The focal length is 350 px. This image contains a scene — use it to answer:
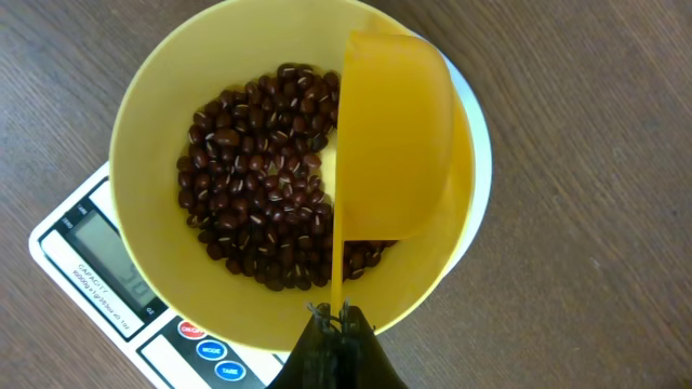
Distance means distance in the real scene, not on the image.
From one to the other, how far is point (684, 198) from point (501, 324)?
0.141m

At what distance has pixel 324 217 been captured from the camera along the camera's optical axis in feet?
0.559

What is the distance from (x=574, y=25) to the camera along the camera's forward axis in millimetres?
209

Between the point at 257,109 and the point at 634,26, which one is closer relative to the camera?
the point at 257,109

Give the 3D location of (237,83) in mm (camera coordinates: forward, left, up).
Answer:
(162, 49, 51)

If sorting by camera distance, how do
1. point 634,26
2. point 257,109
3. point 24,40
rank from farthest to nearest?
point 634,26, point 24,40, point 257,109

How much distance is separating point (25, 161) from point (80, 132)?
0.108 feet

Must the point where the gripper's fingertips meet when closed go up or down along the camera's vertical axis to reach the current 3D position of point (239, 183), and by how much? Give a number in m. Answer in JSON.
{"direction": "up", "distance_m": 0.040}

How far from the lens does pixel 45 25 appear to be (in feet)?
0.612

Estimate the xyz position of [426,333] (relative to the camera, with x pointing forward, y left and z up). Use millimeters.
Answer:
(207, -49, -82)

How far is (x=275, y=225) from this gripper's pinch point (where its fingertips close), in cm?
8.5

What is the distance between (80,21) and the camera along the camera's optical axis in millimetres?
188

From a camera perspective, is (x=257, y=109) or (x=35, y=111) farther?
(x=35, y=111)

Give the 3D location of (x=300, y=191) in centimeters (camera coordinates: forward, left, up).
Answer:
(17.1, 2.1, 0.1)

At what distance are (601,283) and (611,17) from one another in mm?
162

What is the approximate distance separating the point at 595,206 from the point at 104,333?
29.6 cm

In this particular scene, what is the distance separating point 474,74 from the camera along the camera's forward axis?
0.205m

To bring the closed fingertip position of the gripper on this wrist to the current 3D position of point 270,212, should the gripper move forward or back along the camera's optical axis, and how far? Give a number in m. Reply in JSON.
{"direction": "forward", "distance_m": 0.076}

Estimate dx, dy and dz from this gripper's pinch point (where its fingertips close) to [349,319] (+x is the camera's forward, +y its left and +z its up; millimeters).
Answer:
(-13, -2, 6)

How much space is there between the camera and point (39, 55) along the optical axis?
0.187 m

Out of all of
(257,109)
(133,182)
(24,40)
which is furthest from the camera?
(24,40)

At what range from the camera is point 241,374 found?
0.179m

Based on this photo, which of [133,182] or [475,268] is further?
[475,268]

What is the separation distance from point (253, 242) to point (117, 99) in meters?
0.112

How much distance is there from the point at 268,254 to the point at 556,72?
0.645 ft

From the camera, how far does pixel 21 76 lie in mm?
186

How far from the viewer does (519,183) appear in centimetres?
20.9
